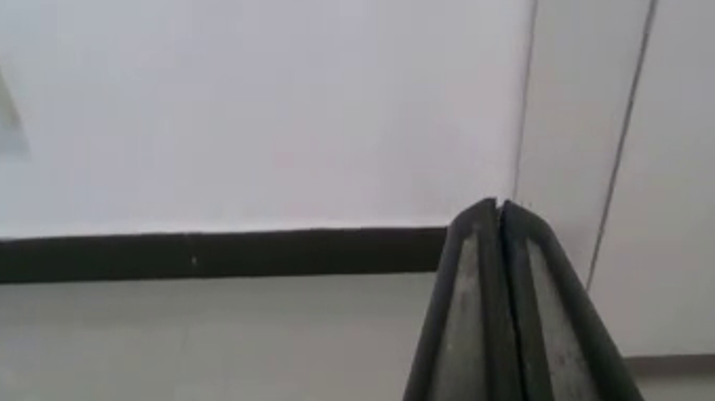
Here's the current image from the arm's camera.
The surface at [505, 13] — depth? 577 mm
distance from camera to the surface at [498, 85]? 616 mm
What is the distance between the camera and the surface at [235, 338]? 693 mm
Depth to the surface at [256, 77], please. 620 mm
